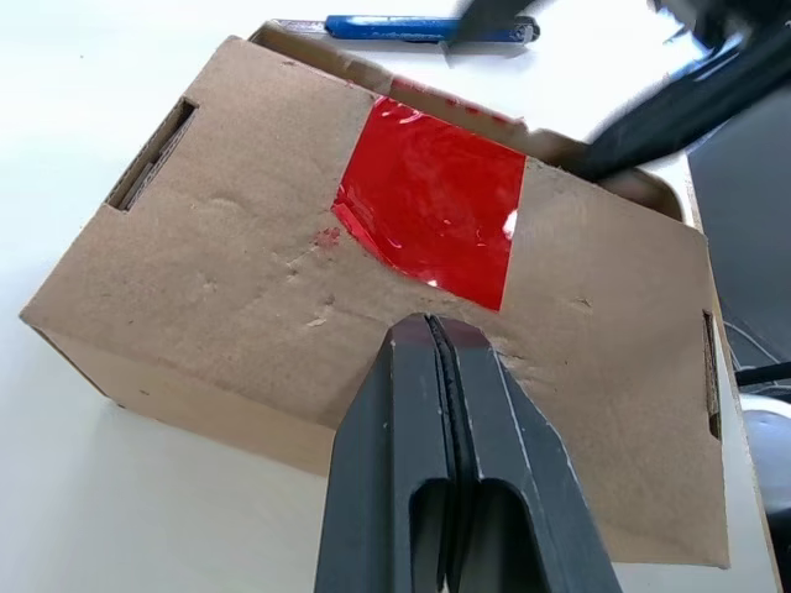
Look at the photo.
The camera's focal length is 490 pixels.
What does the tape measure across (centimeters)? A rough figure will do.
Answer: 4 cm.
i need the depth for the tape
I need it in centimeters. A rough figure will do.
Answer: 12 cm.
